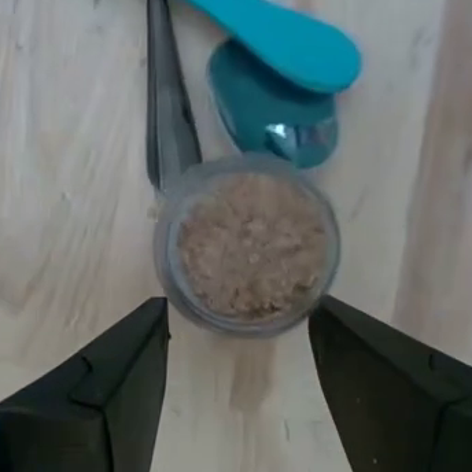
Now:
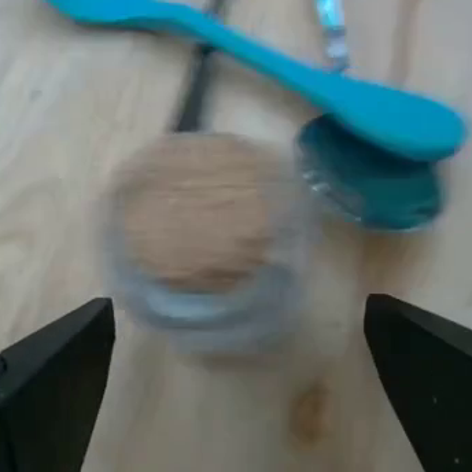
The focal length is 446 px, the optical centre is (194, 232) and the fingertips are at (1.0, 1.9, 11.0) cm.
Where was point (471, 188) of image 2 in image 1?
[361, 113]
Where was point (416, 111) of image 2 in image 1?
[322, 46]
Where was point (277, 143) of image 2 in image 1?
[194, 73]
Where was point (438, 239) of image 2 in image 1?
[331, 166]
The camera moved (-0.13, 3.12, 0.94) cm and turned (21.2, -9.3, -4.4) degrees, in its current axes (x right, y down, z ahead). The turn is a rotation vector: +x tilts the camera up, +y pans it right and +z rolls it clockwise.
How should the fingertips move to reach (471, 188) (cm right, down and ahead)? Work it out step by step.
Match in image 1: (361, 113)
Lens distortion: small
With the camera's turn undone = (361, 113) rotated by (-21.2, 9.3, 4.4) degrees = (448, 295)
Disparity in y = 295 - 188 = 107 px
Pixels from centre = 295 - 232 = 63 px
Depth = (focal length * move down - pixels from centre * move ahead) / disparity = (446 * 3.12 - 63 * 0.94) / 107 = (1391.52 - 59.22) / 107 = 1332.3 / 107 = 12.5 cm
Right of the camera = (x - centre x) * depth / focal length = (471 - 194) * 12.5 / 446 = 7.8 cm
Down from the camera = (y - centre y) * depth / focal length = (188 - 232) * 12.5 / 446 = -1.2 cm
Offset = (right, down, depth) - fingertips = (7.8, -1.2, 12.5) - (1.0, 1.9, 11.0) = (6.8, -3.1, 1.5) cm
Would the fingertips close on that exact spot? no
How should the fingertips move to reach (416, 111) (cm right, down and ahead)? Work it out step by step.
Match in image 1: (322, 46)
Lens distortion: small
With the camera's turn undone = (322, 46) rotated by (-21.2, 9.3, 4.4) degrees = (400, 228)
Disparity in y = 228 - 111 = 117 px
Pixels from centre = 228 - 232 = -4 px
Depth = (focal length * move down - pixels from centre * move ahead) / disparity = (446 * 3.12 - (-4) * 0.94) / 117 = (1391.52 - (-3.76)) / 117 = 1395.28 / 117 = 11.9 cm
Right of the camera = (x - centre x) * depth / focal length = (416 - 194) * 11.9 / 446 = 5.9 cm
Down from the camera = (y - centre y) * depth / focal length = (111 - 232) * 11.9 / 446 = -3.2 cm
Offset = (right, down, depth) - fingertips = (5.9, -3.2, 11.9) - (1.0, 1.9, 11.0) = (4.9, -5.1, 0.9) cm
Would the fingertips close on that exact spot? no
